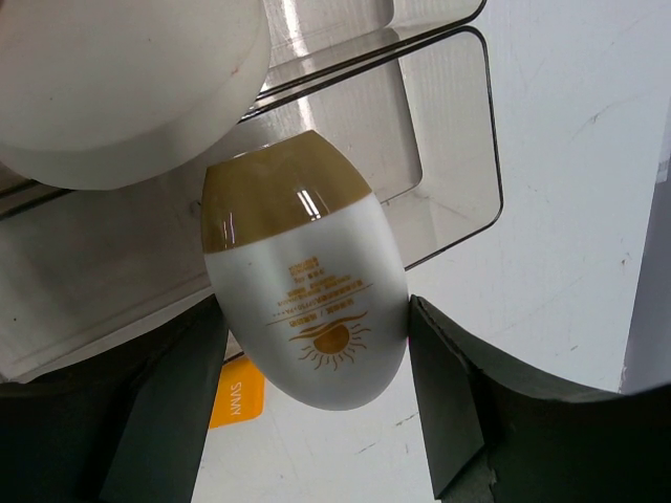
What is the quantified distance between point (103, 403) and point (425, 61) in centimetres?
18.8

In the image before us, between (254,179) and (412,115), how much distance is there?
115 millimetres

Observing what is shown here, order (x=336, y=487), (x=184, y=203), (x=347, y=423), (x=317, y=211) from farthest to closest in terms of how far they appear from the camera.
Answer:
(x=336, y=487) → (x=347, y=423) → (x=184, y=203) → (x=317, y=211)

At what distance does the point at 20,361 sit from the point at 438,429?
18.2 cm

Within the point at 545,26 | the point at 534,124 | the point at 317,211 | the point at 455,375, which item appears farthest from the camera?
the point at 534,124

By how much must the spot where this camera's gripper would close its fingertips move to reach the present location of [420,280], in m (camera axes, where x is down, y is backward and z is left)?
(-0.003, -0.099, -0.058)

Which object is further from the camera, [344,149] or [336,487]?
[336,487]

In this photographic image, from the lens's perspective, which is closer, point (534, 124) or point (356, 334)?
point (356, 334)

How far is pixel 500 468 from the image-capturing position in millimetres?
68

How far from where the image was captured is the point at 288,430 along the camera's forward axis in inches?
10.14

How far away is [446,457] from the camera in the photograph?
3.92 inches

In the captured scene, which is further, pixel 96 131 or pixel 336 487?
pixel 336 487

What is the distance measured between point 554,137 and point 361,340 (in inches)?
7.60

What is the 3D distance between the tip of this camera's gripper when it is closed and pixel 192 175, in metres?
0.080

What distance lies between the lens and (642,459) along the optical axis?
4.2 centimetres

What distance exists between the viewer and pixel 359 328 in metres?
0.127

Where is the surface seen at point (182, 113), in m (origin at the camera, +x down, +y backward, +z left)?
(-0.034, -0.097, 0.036)

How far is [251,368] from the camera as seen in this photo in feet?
0.710

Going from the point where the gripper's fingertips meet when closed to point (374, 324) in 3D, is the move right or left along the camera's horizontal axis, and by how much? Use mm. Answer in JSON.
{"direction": "right", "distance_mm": 18}

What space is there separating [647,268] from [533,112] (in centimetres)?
20.4

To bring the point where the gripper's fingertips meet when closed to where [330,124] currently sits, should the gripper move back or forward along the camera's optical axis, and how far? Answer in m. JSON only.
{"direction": "forward", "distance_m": 0.040}

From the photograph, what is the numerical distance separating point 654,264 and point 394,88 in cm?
29.1

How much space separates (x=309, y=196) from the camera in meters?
0.114

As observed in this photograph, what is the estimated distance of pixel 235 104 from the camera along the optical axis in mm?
104

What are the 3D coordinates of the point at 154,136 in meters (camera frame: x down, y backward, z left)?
(-0.028, -0.096, 0.042)

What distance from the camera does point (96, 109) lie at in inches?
3.82

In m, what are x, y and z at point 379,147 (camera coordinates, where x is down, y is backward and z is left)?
(-0.055, -0.203, -0.021)
